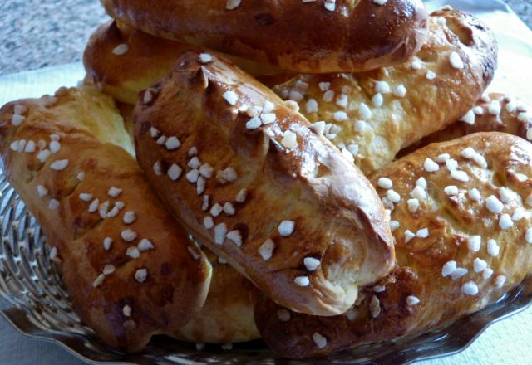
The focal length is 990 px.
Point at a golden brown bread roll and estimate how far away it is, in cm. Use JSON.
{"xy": [260, 187], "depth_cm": 42.7}
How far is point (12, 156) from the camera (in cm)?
50.4
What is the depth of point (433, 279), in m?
0.449
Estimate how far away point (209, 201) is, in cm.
43.5
